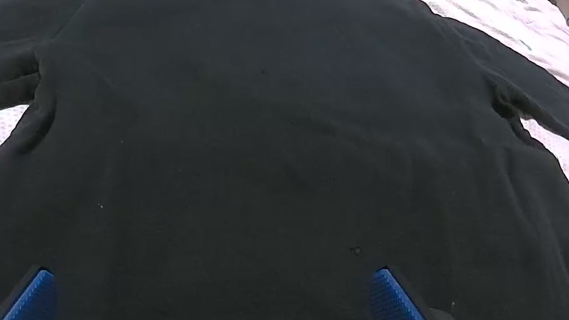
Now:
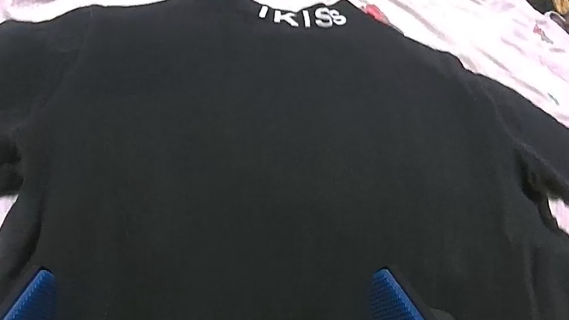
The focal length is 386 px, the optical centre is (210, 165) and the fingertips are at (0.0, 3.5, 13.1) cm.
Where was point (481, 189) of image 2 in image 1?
[450, 101]
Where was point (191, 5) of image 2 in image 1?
out of view
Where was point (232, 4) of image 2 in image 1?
out of view
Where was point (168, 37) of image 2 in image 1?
out of view
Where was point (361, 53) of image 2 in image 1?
out of view
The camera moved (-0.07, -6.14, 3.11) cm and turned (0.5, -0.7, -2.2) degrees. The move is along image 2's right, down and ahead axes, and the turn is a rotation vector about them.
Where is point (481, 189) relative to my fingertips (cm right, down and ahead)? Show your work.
In image 1: (450, 101)
Lens distortion: too large to triangulate
Depth by eye ≈ 23.4 cm
Right of the camera ≈ 20.1 cm
Down from the camera ≈ 1.8 cm
From the fingertips = (right, down, depth) - fingertips = (20.1, 1.8, 23.4) - (0.0, 3.5, 13.1) = (20.1, -1.7, 10.3) cm
Between the fingers? no
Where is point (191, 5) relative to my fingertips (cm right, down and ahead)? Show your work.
In image 1: out of view, so can't triangulate
Depth by eye ≈ 31.0 cm
Right of the camera ≈ -1.7 cm
Down from the camera ≈ -13.7 cm
From the fingertips = (right, down, depth) - fingertips = (-1.7, -13.7, 31.0) - (0.0, 3.5, 13.1) = (-1.7, -17.2, 17.9) cm
Between the fingers? no
